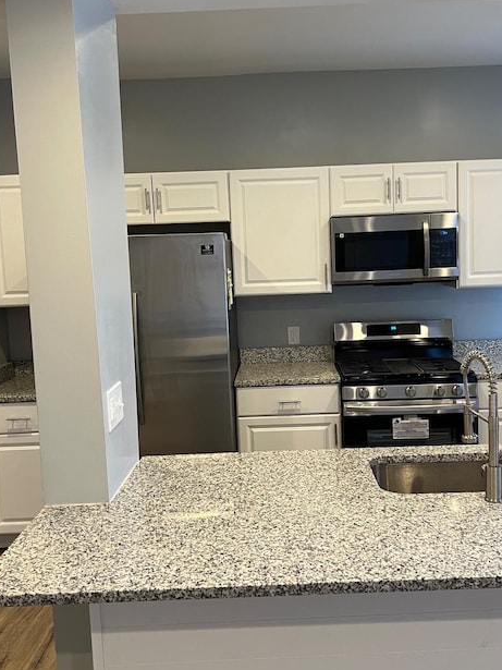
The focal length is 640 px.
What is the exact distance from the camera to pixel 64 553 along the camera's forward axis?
158 centimetres

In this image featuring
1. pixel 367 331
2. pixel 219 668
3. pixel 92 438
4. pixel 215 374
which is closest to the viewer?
pixel 219 668

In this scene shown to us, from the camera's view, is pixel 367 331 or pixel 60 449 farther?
pixel 367 331

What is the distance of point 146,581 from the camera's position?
142 cm

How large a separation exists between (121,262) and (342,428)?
182cm

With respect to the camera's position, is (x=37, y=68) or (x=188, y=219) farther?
(x=188, y=219)

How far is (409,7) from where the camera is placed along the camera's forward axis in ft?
9.31

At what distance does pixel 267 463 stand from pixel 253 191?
1.98m

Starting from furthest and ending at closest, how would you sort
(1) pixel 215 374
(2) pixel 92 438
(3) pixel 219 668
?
(1) pixel 215 374, (2) pixel 92 438, (3) pixel 219 668

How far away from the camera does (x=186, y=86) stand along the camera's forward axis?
394 cm

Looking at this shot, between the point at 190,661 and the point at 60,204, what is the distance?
1204mm

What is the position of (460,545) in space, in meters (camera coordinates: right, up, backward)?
(0.49, -0.49, -1.49)

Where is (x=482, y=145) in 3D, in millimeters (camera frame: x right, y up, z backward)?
(1439, 1176, -3903)

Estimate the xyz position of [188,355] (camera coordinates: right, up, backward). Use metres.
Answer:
(-0.32, -0.11, -3.37)

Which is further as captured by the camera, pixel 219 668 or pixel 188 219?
pixel 188 219

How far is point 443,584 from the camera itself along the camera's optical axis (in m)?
1.35

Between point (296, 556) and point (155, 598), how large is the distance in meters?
0.32

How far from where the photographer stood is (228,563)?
1469mm

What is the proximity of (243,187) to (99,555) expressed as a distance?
2537mm

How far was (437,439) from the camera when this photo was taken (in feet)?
11.1

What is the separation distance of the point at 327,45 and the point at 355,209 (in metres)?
0.89

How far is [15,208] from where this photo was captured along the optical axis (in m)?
3.65

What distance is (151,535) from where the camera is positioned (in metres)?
1.64
